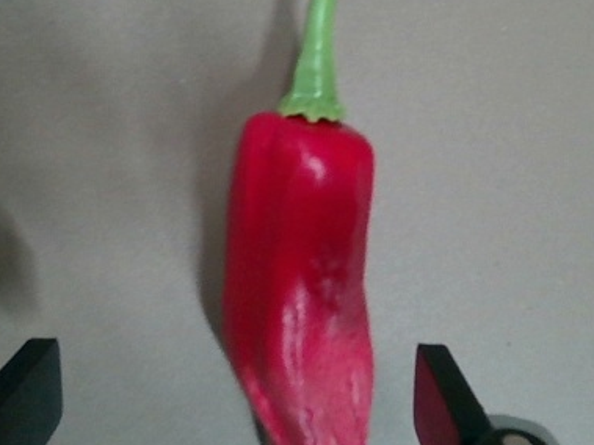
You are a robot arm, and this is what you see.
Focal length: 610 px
Q: How far am I from the chili pepper near (303, 312), measured at the fingertips in cm? Just the number.
A: 3
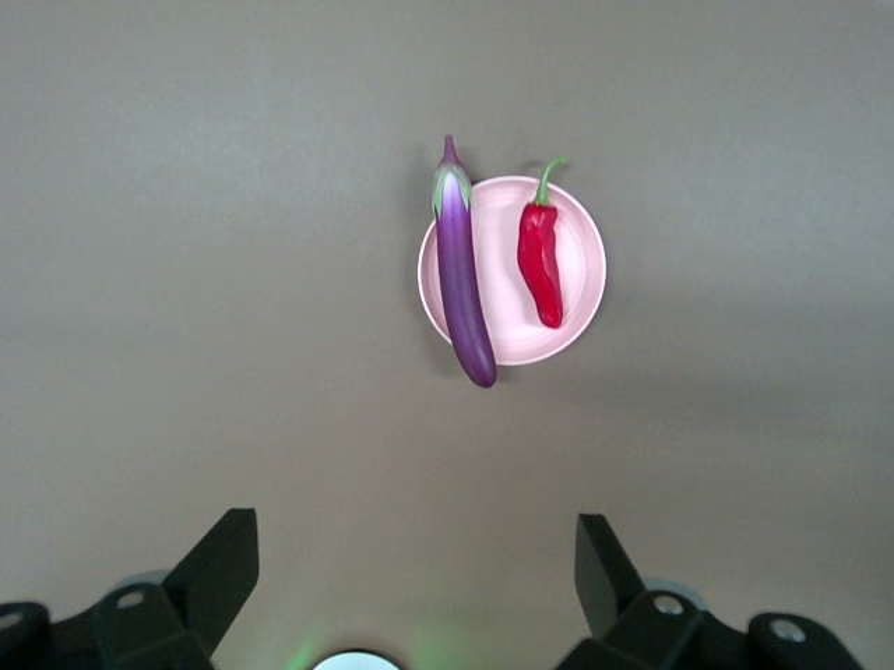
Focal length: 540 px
Q: How far am I from the eggplant, measured at the fingertips in cm? Just the number.
A: 39
